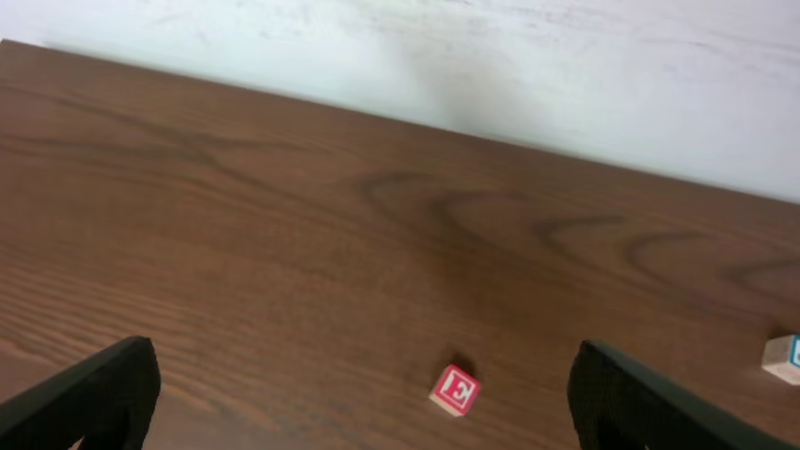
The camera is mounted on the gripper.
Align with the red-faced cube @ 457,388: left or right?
Right
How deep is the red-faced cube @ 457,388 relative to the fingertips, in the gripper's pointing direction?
~19.9 cm
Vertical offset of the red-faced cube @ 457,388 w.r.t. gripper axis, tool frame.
23.4 cm down
